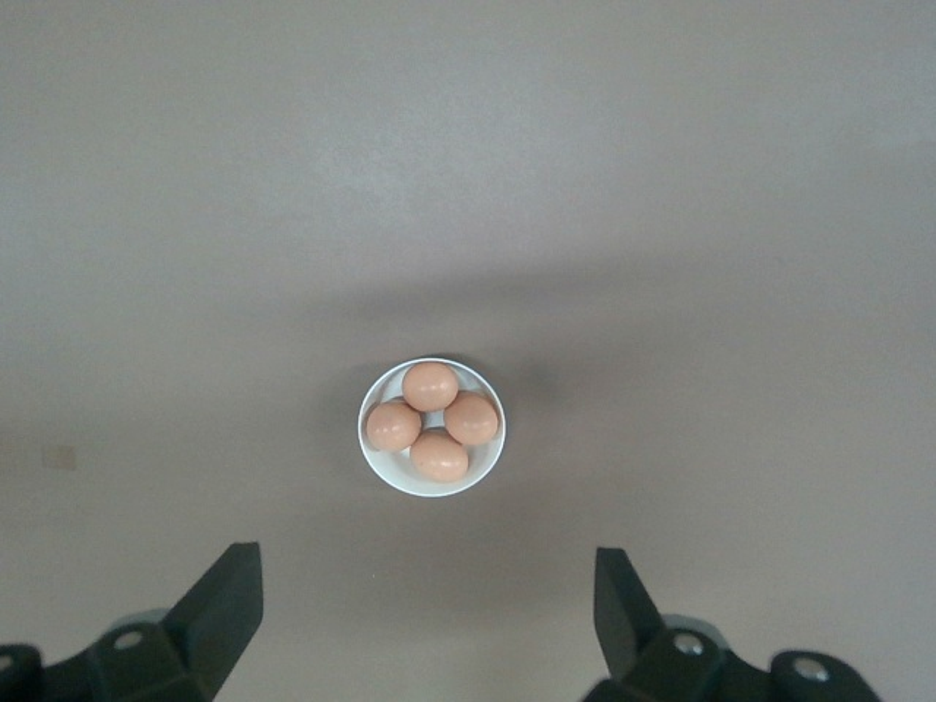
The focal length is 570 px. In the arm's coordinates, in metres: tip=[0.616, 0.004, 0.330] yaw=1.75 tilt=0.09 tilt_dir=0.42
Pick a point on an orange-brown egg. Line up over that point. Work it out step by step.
Orange-brown egg: at (430, 383)
Where the gripper would land: (447, 345)
Error right in the picture ≈ -0.013 m
Error up in the picture ≈ -0.023 m
Picture right, in the arm's axes = (cos(yaw), sin(yaw)) = (cos(1.75), sin(1.75)) = (-0.178, 0.984)
Picture up, in the arm's axes = (-sin(yaw), cos(yaw)) = (-0.984, -0.178)
Move = error right × picture right + error up × picture up = -0.013 × (-0.178, 0.984) + (-0.023) × (-0.984, -0.178) = (0.025, -0.009) m
New position = tip + move = (0.616, 0.004) + (0.025, -0.009) = (0.641, -0.005) m
Distance to move = √(0.025² + (-0.009)²) = 0.027 m
Lined up already (within 0.02 m)? 0.027 ≥ 0.02, so no
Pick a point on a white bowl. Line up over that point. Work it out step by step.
White bowl: at (395, 467)
Where the gripper would land: (447, 345)
Error right in the picture ≈ -0.045 m
Error up in the picture ≈ -0.098 m
Picture right, in the arm's axes = (cos(yaw), sin(yaw)) = (cos(1.75), sin(1.75)) = (-0.178, 0.984)
Picture up, in the arm's axes = (-sin(yaw), cos(yaw)) = (-0.984, -0.178)
Move = error right × picture right + error up × picture up = -0.045 × (-0.178, 0.984) + (-0.098) × (-0.984, -0.178) = (0.104, -0.027) m
New position = tip + move = (0.616, 0.004) + (0.104, -0.027) = (0.720, -0.023) m
Distance to move = √(0.104² + (-0.027)²) = 0.107 m
Lined up already (within 0.02 m)? 0.107 ≥ 0.02, so no
